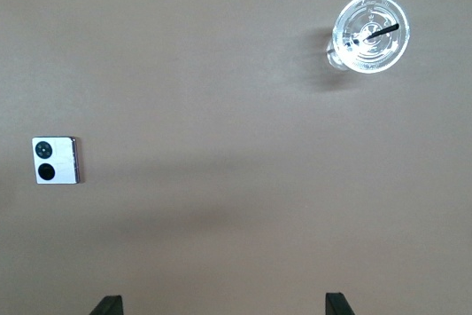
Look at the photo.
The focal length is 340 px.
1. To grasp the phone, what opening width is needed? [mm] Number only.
79
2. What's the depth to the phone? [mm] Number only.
611
